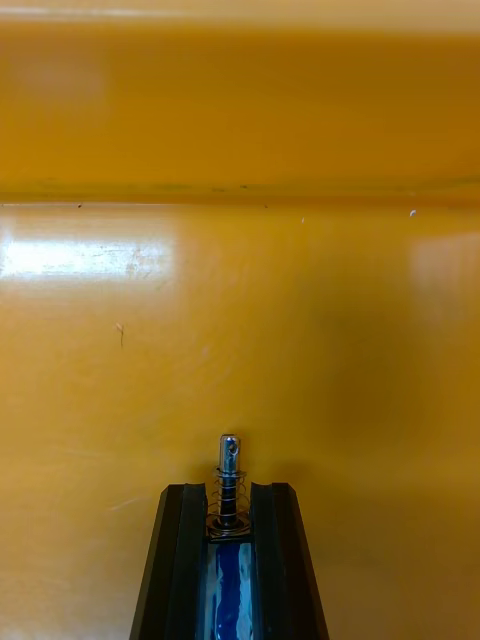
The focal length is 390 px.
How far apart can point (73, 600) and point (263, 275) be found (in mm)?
110

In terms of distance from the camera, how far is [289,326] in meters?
0.11

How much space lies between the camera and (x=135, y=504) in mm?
114

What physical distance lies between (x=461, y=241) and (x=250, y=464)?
0.09 meters

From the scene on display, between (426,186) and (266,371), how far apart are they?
2.65 inches

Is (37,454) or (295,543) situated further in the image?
(37,454)

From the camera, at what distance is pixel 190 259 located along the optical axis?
4.45 inches

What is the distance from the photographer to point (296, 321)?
0.11m

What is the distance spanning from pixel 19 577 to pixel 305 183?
0.14m

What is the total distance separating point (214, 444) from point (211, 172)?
0.07 meters

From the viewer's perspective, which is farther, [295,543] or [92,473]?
[92,473]

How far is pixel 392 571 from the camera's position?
0.12 metres

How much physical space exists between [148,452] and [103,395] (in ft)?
0.07

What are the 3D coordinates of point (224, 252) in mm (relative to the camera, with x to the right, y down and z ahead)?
(-2, -17, 113)

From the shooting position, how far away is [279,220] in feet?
0.37

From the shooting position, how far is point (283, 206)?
113 millimetres

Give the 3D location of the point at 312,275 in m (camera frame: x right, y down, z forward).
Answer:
(0.024, -0.010, 0.114)

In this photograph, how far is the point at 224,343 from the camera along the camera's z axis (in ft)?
0.37

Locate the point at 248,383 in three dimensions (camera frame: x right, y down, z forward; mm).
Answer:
(5, 21, 114)

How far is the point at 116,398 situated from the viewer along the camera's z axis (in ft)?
0.37
